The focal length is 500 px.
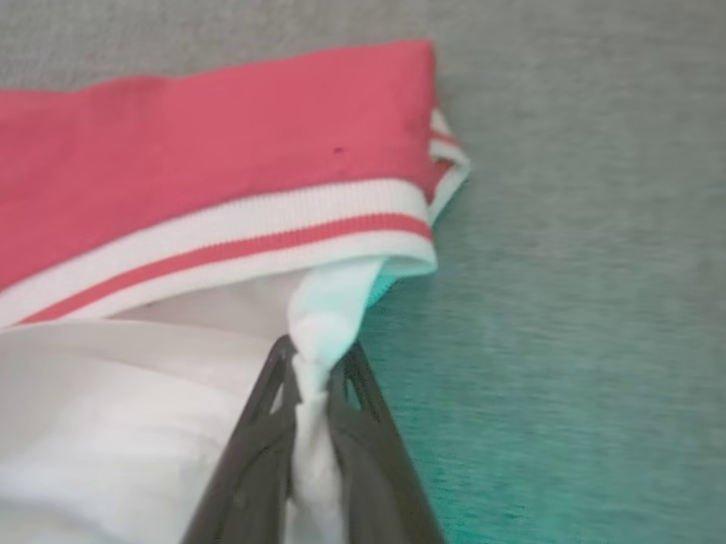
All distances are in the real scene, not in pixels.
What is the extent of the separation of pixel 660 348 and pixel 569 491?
3.7cm

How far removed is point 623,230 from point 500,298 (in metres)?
0.032

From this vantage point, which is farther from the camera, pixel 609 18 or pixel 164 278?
pixel 609 18

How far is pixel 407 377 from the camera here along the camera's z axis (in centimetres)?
11.2

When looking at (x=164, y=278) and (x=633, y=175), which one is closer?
(x=164, y=278)

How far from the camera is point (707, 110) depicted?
12.8cm

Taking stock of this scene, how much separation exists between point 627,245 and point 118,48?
0.140m

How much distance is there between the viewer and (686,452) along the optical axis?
0.357 feet

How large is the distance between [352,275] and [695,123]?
0.094 metres

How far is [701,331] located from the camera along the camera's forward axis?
0.376 feet

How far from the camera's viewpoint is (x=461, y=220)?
121 mm

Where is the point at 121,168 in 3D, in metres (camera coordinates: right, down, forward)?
(-0.057, -0.024, 0.114)

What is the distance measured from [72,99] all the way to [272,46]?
0.175ft

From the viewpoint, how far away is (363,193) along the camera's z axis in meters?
0.097

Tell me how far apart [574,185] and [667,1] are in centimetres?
5.8

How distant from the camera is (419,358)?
0.113 metres

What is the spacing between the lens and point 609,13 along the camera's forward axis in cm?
13.6

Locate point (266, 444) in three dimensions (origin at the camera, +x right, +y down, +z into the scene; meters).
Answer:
(-0.014, 0.025, 0.071)

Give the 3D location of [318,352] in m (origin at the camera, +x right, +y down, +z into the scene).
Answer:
(-0.008, 0.014, 0.087)

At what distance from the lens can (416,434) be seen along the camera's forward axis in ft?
0.360
